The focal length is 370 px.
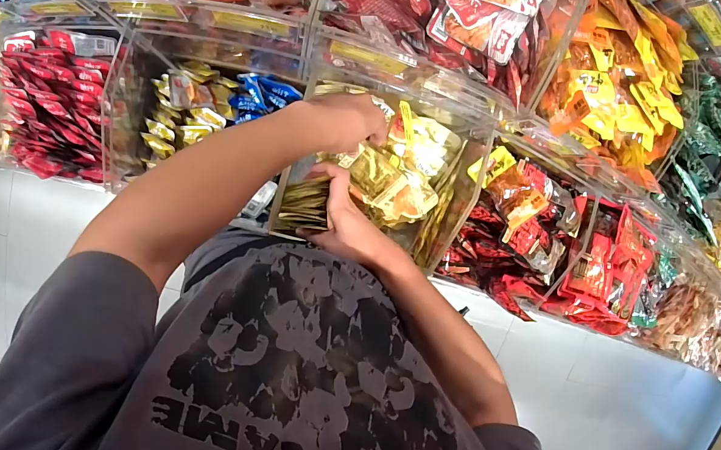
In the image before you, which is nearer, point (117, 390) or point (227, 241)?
point (117, 390)

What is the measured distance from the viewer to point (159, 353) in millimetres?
202

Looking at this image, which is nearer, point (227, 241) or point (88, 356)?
point (88, 356)

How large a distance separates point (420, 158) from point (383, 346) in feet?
0.97

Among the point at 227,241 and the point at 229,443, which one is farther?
the point at 227,241

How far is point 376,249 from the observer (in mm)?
453

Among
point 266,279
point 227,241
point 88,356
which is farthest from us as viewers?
point 227,241

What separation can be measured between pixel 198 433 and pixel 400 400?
16.4cm

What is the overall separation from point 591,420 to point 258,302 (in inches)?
108.99

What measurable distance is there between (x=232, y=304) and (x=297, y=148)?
15.4 centimetres

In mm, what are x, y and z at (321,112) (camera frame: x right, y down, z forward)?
(-37, -117, 372)

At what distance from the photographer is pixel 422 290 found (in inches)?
17.13

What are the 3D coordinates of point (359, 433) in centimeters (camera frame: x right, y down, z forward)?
(0.4, 13.4, 21.5)

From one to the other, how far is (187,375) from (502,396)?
33.2cm

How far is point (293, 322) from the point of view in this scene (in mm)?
313

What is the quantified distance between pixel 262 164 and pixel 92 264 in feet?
0.55

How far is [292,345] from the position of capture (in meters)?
0.28

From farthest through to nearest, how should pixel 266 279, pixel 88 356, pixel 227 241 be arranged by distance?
pixel 227 241 → pixel 266 279 → pixel 88 356

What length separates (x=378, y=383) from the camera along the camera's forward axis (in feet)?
0.93

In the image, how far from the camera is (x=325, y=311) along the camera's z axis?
34.9 cm

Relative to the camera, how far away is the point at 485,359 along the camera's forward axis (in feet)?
1.27

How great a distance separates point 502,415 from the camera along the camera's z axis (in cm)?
34.9

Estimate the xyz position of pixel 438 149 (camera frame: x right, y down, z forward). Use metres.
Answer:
(0.116, -0.111, 0.530)
